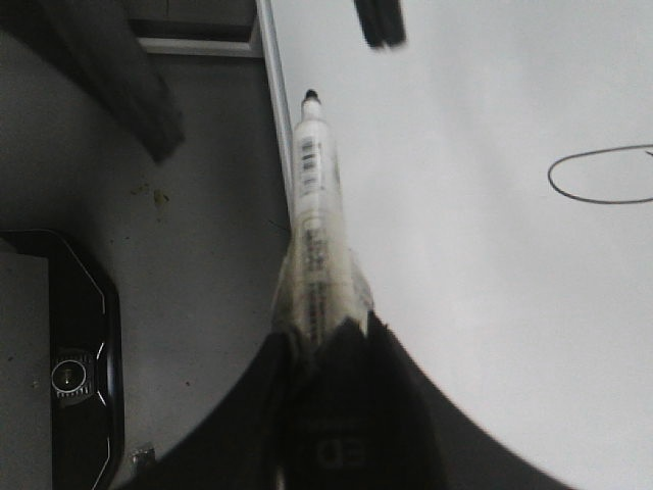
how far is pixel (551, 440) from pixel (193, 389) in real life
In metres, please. Approximately 0.845m
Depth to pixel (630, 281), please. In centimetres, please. Approximately 28.6cm
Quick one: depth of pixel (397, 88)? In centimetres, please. Approximately 39.1cm
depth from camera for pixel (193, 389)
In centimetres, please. Approximately 101.9cm
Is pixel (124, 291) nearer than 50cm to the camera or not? No
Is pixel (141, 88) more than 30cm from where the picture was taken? No
